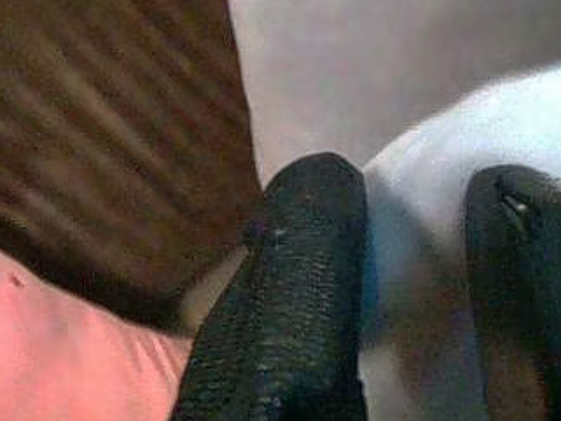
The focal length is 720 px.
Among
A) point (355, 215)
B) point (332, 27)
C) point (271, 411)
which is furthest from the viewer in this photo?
point (332, 27)

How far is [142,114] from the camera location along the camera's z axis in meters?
0.625

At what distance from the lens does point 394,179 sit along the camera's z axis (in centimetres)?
10.4

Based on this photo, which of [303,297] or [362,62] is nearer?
[303,297]

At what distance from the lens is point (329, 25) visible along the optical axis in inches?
15.67

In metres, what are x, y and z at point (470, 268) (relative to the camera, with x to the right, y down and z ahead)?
(0.023, 0.007, 0.086)

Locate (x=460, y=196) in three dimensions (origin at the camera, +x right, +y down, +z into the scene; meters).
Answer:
(0.025, -0.002, 0.098)

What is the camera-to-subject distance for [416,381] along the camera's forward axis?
9.8 cm

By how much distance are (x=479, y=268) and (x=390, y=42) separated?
32.2 cm

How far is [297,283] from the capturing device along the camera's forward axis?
0.069 m

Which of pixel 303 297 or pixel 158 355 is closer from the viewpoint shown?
pixel 303 297

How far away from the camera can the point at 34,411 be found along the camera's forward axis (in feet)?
1.736

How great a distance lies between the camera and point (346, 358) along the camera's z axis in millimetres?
65

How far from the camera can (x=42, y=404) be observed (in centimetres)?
53.4

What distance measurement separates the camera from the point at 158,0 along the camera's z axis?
1.911 ft

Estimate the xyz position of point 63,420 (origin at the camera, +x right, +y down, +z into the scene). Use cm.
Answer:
(-15.2, 14.7, 54.2)

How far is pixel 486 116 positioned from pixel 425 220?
0.072 feet

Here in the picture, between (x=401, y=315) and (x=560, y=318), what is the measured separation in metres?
0.034

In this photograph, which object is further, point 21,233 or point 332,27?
point 21,233

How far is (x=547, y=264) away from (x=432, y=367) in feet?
0.110

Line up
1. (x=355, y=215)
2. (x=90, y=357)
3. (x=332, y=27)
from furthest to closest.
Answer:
(x=90, y=357), (x=332, y=27), (x=355, y=215)

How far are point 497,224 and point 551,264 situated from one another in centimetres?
1.1

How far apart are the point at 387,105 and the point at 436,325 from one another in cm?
33.0
